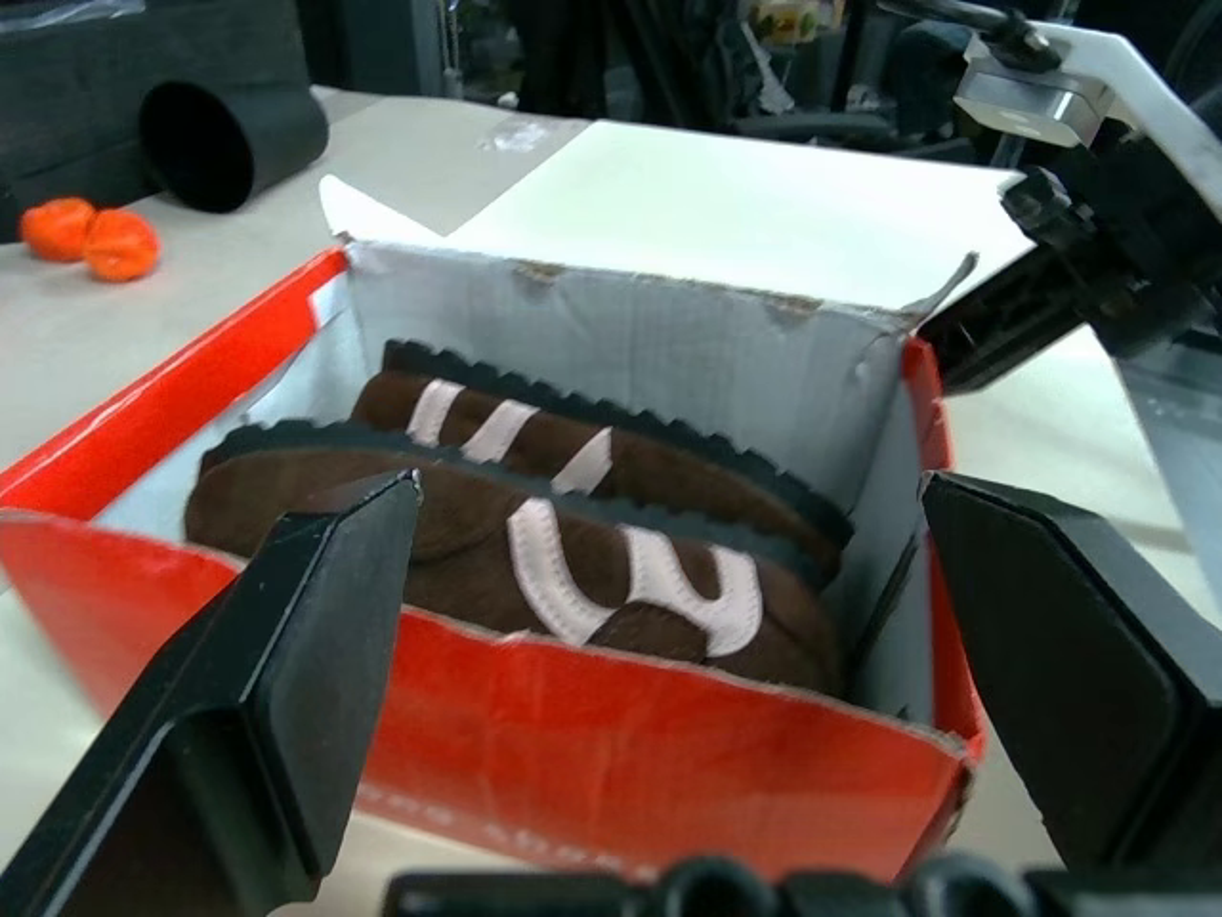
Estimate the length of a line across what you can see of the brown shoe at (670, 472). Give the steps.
Actual span ≈ 15.3 cm
Edges: (366, 385), (847, 524)
Span in pixels = √((847 - 366)² + (524 - 385)²) = 501 px
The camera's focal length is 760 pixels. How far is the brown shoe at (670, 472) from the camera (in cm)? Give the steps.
Depth = focal length × actual span / span in pixels = 760 × 15.3 / 501 = 23.2 cm
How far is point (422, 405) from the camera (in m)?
0.231
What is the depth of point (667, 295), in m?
0.235
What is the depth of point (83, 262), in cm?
45.2
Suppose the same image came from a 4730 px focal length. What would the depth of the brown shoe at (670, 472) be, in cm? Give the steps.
Depth = focal length × actual span / span in pixels = 4730 × 15.3 / 501 = 144.4 cm
